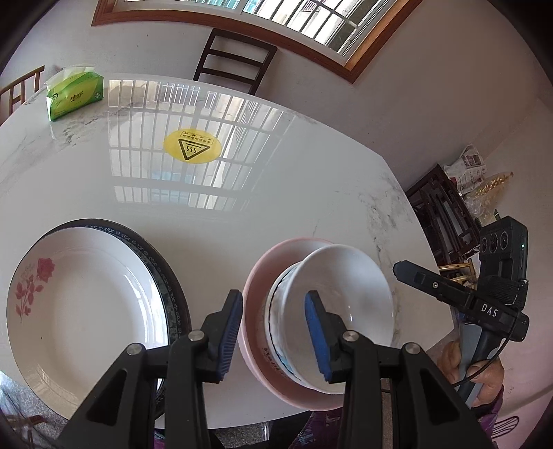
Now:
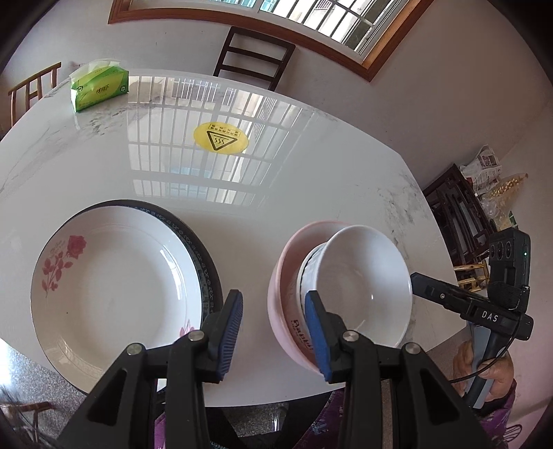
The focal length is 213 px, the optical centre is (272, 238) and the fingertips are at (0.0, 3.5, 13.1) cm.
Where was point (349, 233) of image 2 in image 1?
[325, 253]
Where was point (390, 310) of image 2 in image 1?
[371, 325]
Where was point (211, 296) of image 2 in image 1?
[179, 321]
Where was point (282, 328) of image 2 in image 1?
[251, 356]
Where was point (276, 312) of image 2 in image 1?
[246, 339]
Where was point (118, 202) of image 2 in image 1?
[83, 222]
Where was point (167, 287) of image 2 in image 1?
[133, 312]
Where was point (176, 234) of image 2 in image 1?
[140, 256]
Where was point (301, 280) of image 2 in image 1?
[270, 306]
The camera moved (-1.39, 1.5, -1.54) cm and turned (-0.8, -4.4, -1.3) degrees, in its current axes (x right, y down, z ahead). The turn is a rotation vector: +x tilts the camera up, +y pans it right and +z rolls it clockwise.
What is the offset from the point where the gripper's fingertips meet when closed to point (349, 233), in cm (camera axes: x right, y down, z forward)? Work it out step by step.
Match in image 1: (325, 253)
Lens distortion: small
Without the rotation = (325, 253) rotated by (0.8, 4.4, 1.3) degrees = (342, 252)
Shift in y = 252 - 233 = 19 px
Pixels from centre = 252 - 238 = 14 px
Depth = (focal length * move down - pixels from centre * move ahead) / shift = (213 * 1.5 - 14 * (-1.54)) / 19 = (319.5 - (-21.56)) / 19 = 341.06 / 19 = 18.0 cm
Right of the camera ~ 6.8 cm
Down from the camera ~ -0.4 cm
Offset = (right, down, depth) - fingertips = (6.8, -0.4, 18.0) - (0.0, 3.5, 13.1) = (6.8, -3.9, 4.9) cm
Is that point where the fingertips would close? no
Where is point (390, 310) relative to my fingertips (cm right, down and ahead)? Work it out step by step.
Match in image 1: (371, 325)
Lens distortion: too large to triangulate
Estimated depth ~ 17.2 cm
Right of the camera ~ 11.2 cm
Down from the camera ~ 6.8 cm
Offset = (right, down, depth) - fingertips = (11.2, 6.8, 17.2) - (0.0, 3.5, 13.1) = (11.2, 3.3, 4.1) cm
Is that point where the fingertips would close? no
